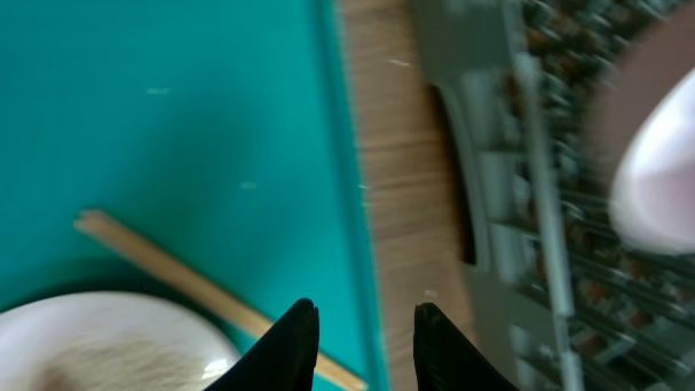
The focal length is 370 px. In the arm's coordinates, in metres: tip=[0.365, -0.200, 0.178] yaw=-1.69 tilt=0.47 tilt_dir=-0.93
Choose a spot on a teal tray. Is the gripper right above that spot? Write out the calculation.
Teal tray: pixel (176, 120)
Going straight down, the gripper lands at: (278, 199)
Gap right in the image ≈ -0.062 m
Gap up in the image ≈ 0.053 m
Image right, in the arm's axes = (cos(yaw), sin(yaw)) = (cos(-1.69), sin(-1.69)) = (-0.119, -0.993)
Image up, in the arm's axes = (-sin(yaw), cos(yaw)) = (0.993, -0.119)
Move = gap right × image right + gap up × image up = -0.062 × (-0.119, -0.993) + 0.053 × (0.993, -0.119) = (0.060, 0.055) m
New position = tip + move = (0.365, -0.200) + (0.060, 0.055) = (0.425, -0.145) m
Length of the move = √(0.060² + 0.055²) = 0.081 m
Lined up (within 0.02 m)? 0.081 ≥ 0.02, so no
